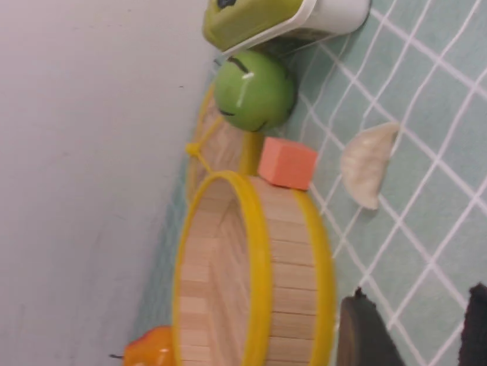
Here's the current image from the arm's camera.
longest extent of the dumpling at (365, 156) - 0.05 meters
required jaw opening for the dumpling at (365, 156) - 0.03 meters
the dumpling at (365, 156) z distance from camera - 0.36 meters
